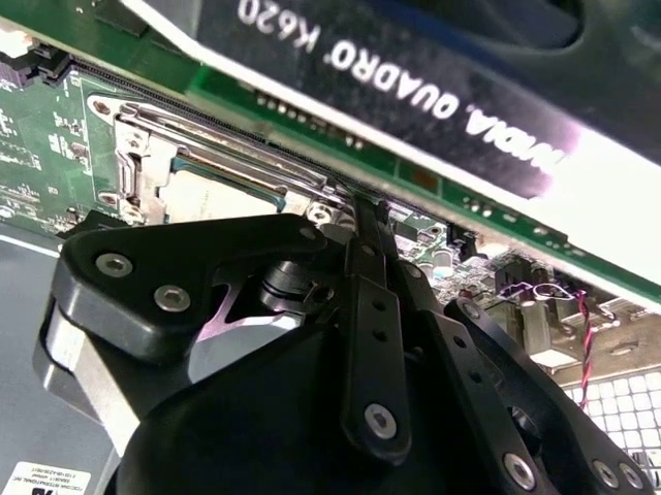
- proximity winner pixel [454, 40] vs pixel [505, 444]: pixel [454, 40]
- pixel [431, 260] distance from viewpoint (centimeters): 17.3
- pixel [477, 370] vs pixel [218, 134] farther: pixel [218, 134]
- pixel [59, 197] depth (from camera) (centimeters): 18.5
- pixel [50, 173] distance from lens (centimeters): 17.1
